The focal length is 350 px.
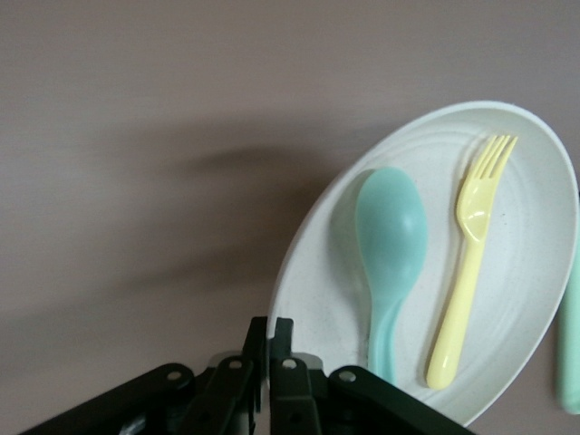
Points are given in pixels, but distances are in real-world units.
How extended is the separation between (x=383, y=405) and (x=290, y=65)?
206mm

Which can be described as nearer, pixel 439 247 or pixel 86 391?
pixel 439 247

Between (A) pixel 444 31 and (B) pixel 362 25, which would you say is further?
(A) pixel 444 31

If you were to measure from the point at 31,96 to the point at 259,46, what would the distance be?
13.1 cm

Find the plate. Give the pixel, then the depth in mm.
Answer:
(517, 299), 220 mm

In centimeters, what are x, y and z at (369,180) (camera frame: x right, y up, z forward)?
(3.4, 1.8, 15.6)

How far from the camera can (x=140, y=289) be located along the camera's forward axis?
0.218 meters

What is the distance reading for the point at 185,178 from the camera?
0.218m

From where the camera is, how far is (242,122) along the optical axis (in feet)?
0.740

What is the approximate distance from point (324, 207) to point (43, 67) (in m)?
0.168

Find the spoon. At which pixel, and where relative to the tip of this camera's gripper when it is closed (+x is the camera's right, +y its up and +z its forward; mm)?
(391, 245), offset (55, 52, -7)

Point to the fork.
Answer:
[467,271]

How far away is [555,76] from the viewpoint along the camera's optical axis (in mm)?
317

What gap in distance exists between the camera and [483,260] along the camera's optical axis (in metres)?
0.209

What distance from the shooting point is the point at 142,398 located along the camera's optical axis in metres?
0.098

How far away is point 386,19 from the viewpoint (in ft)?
0.819

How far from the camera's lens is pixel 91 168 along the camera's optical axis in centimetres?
20.0

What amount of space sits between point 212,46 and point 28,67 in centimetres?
9.8

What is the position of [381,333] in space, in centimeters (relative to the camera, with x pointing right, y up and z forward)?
(4.5, -5.7, 17.9)

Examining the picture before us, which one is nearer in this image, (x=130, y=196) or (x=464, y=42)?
(x=130, y=196)
